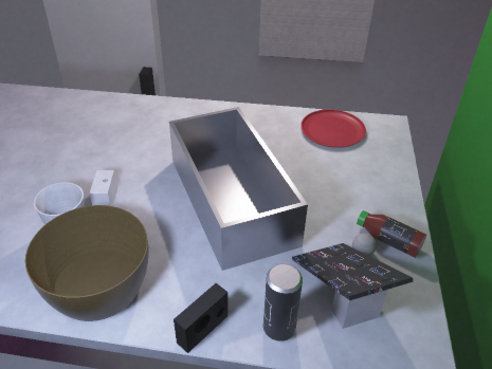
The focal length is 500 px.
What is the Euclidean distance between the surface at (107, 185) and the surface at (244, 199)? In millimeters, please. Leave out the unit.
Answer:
282
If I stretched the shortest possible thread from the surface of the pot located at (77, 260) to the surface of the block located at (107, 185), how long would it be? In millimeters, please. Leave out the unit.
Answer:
85
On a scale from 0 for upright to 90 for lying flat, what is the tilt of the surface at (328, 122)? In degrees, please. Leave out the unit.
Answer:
90
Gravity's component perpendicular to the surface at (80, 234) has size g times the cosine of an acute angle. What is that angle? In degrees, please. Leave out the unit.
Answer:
75
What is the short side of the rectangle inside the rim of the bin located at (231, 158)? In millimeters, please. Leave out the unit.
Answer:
144
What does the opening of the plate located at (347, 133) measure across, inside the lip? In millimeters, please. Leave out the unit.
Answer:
150
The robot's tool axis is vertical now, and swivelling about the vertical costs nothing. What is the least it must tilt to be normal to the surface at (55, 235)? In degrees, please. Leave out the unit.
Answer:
82
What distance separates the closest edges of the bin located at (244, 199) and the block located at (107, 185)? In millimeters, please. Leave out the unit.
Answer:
136
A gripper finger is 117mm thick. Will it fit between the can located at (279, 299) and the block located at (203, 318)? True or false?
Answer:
False.
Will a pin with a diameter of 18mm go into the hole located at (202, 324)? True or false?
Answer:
True.
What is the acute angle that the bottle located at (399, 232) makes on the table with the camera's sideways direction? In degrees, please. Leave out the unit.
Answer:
36
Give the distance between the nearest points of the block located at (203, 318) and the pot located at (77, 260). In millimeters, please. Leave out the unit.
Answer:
90
